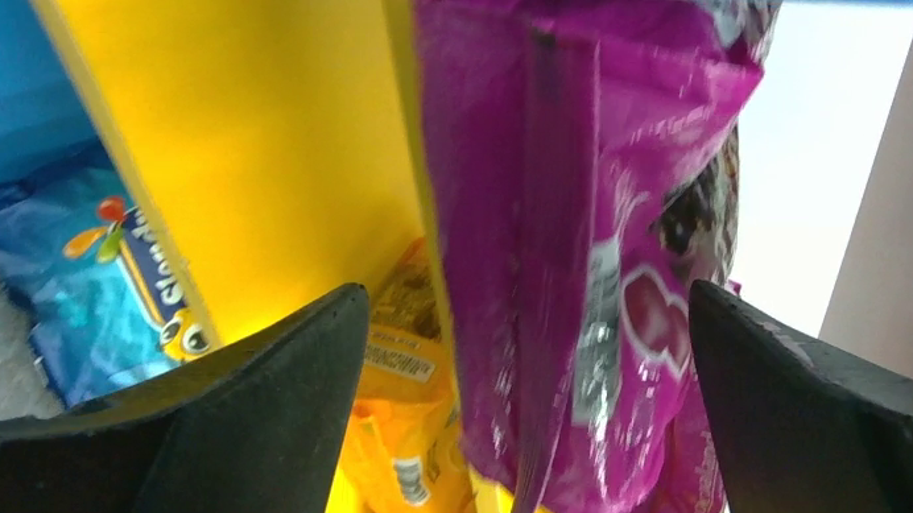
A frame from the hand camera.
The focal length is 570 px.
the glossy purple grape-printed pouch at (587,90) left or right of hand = right
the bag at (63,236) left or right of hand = left
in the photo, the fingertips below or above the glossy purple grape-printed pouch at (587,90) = below
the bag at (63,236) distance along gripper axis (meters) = 0.086
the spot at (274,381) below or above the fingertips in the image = below
